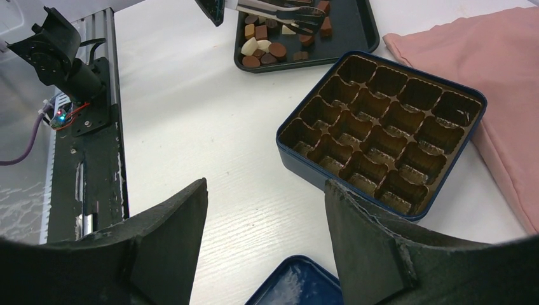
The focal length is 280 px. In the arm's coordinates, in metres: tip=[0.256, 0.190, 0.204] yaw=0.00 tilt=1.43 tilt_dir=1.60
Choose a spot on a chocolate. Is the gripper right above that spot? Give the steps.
Chocolate: at (278, 50)
Going straight down, the gripper lands at: (295, 253)
Error right in the image ~ -0.011 m
Error up in the image ~ 0.329 m
Image right, in the arm's axes = (cos(yaw), sin(yaw)) = (cos(0.00), sin(0.00)) = (1.000, 0.000)
Image up, in the arm's axes = (-sin(yaw), cos(yaw)) = (0.000, 1.000)
Move = error right * image right + error up * image up = -0.011 * (1.000, 0.000) + 0.329 * (0.000, 1.000) = (-0.011, 0.329) m
Target = tip + move = (0.256, 0.190) + (-0.011, 0.329) = (0.245, 0.519) m
Distance to move = sqrt((-0.011)**2 + 0.329**2) = 0.329 m
Lined up (within 0.02 m)? 0.329 >= 0.02, so no
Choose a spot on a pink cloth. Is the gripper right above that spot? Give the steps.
Pink cloth: at (478, 51)
Going straight down, the gripper lands at: (295, 253)
Error right in the image ~ 0.267 m
Error up in the image ~ 0.249 m
Image right, in the arm's axes = (cos(yaw), sin(yaw)) = (cos(0.00), sin(0.00)) = (1.000, 0.000)
Image up, in the arm's axes = (-sin(yaw), cos(yaw)) = (0.000, 1.000)
Move = error right * image right + error up * image up = 0.267 * (1.000, 0.000) + 0.249 * (0.000, 1.000) = (0.267, 0.249) m
Target = tip + move = (0.256, 0.190) + (0.267, 0.249) = (0.523, 0.439) m
Distance to move = sqrt(0.267**2 + 0.249**2) = 0.365 m
Lined up (within 0.02 m)? 0.365 >= 0.02, so no
